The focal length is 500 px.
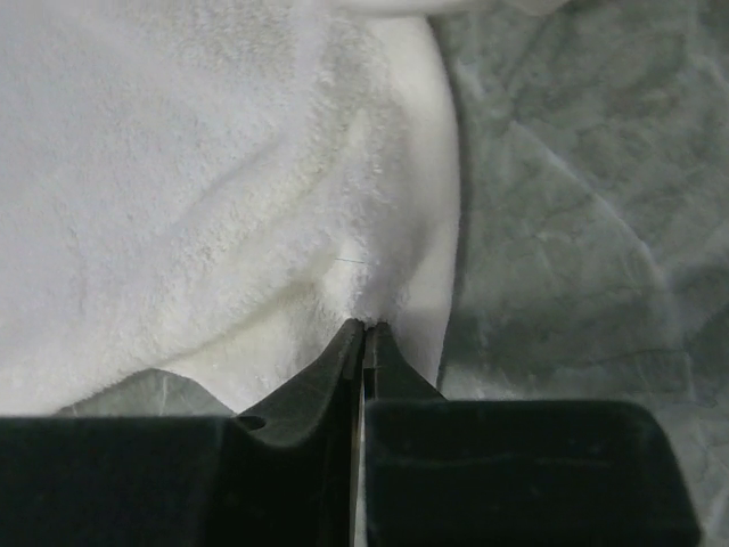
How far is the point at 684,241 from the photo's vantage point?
10.5 centimetres

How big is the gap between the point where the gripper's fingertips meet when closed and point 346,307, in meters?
0.012

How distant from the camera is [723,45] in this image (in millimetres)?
92

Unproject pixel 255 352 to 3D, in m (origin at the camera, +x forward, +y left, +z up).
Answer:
(0.175, 0.038, -0.028)

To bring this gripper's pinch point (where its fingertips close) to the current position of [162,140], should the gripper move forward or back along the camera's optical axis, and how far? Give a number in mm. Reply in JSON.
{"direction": "forward", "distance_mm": 25}

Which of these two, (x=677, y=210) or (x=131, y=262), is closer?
(x=677, y=210)

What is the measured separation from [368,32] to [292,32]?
0.024m

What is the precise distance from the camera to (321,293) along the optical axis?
0.151 metres

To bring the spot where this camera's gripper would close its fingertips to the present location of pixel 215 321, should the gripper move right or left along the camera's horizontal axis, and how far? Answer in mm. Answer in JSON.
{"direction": "left", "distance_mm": 54}

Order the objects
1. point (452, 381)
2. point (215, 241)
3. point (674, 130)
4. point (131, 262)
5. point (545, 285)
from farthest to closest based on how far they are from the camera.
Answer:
point (131, 262) > point (215, 241) > point (452, 381) > point (545, 285) > point (674, 130)

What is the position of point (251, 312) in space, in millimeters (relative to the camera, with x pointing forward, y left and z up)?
(166, 37, -13)

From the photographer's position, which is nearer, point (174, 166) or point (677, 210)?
point (677, 210)

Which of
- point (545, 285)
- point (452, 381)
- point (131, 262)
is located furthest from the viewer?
point (131, 262)

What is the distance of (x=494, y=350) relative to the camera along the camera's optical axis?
0.135 meters

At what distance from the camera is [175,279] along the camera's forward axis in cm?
18.5

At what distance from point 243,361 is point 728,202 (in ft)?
0.500

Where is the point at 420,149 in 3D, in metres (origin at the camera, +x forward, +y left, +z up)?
(0.126, -0.015, 0.032)

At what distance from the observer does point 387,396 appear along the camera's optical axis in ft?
0.279

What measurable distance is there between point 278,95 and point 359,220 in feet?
0.145

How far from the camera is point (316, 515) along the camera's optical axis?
61 millimetres

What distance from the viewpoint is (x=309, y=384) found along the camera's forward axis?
3.66 inches

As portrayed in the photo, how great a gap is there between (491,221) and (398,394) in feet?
0.193

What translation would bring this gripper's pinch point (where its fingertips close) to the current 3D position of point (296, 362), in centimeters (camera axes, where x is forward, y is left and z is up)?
(1.5, 2.4, -1.2)

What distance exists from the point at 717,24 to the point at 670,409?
0.086m

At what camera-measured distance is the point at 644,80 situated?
0.100 metres

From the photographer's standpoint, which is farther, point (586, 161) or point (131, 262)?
point (131, 262)

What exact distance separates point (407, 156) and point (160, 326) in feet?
0.402
